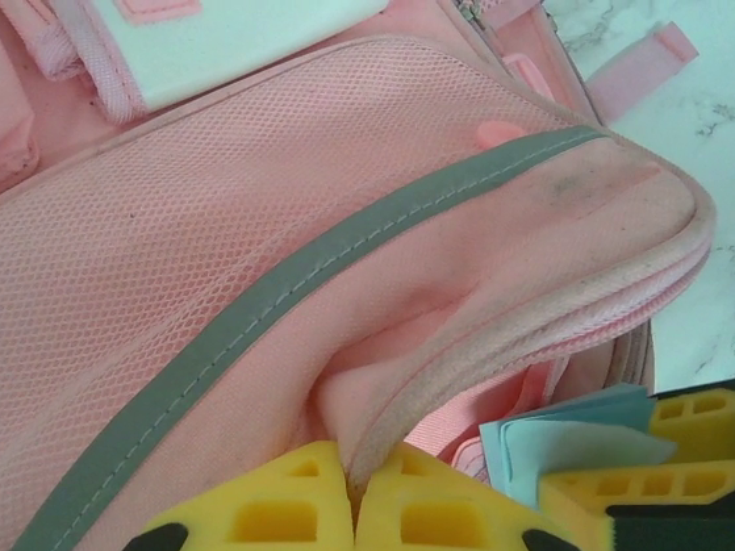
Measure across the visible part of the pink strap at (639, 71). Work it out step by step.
Physical size ≈ 2.8 cm
Opposite edges: (624, 52), (653, 89)
Size in the image = √((653 − 624)² + (89 − 52)²) = 47 px
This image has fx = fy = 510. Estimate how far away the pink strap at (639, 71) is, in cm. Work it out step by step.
Depth = focal length × physical size / size in the image = 510 × 2.8 / 47 = 30.4 cm
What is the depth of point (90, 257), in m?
0.132
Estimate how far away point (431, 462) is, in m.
0.083
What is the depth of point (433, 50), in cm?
16.9
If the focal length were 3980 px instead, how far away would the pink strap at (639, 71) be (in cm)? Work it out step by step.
Depth = focal length × physical size / size in the image = 3980 × 2.8 / 47 = 237.1 cm
